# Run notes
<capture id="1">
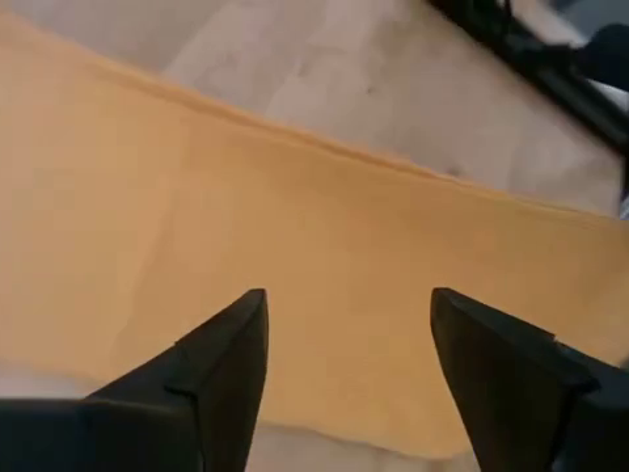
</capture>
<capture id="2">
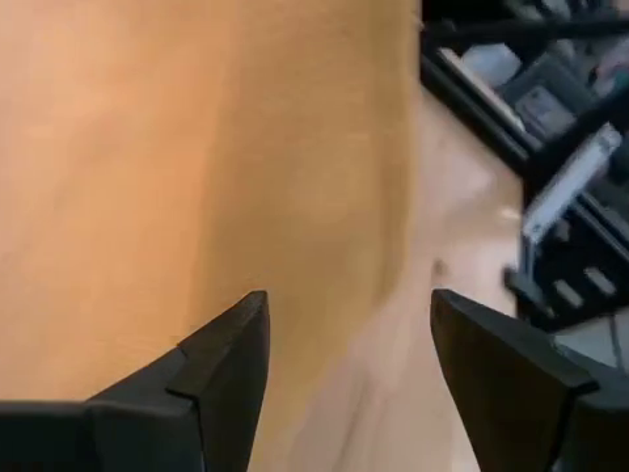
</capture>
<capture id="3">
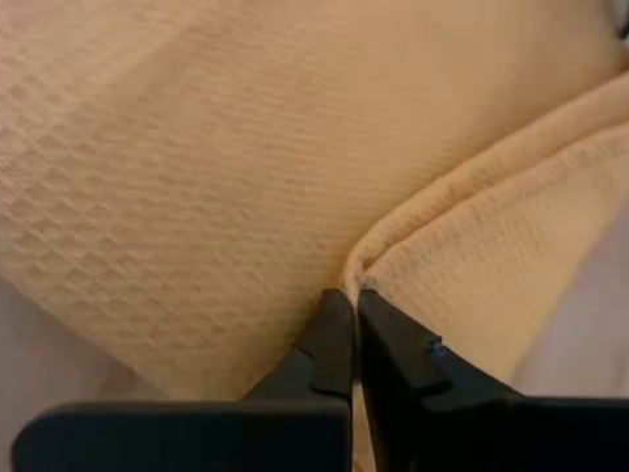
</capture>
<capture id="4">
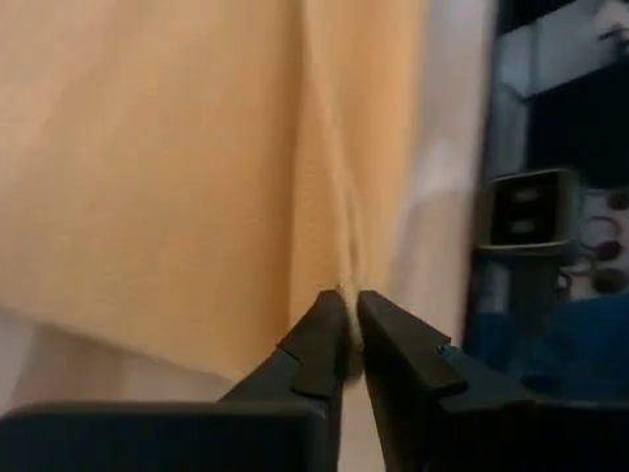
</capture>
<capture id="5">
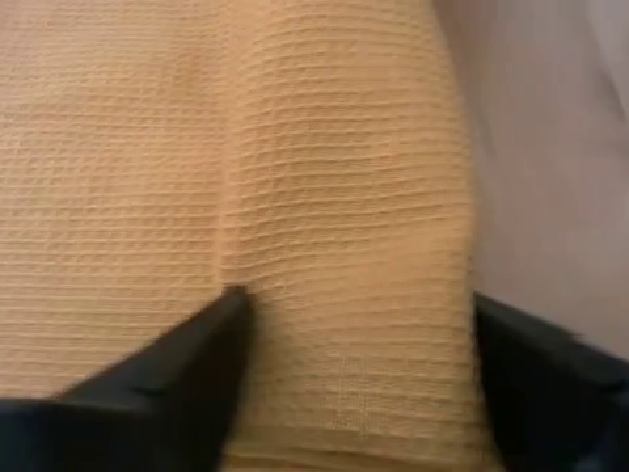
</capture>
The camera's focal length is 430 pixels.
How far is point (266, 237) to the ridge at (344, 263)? 0.020 m
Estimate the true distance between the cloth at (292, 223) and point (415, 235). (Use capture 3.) 0.037 m
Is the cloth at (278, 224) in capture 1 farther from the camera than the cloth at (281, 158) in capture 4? yes
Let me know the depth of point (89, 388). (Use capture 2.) 0.167 m
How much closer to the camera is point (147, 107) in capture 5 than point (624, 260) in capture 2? 0.421 m
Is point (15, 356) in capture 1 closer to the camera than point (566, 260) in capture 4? no
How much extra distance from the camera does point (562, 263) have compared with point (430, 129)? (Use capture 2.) 0.080 m
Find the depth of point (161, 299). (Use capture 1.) 0.324 m
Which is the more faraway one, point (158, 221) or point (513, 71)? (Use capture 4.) point (513, 71)
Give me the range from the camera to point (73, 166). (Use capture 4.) 0.115 m
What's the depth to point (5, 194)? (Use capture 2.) 0.187 m
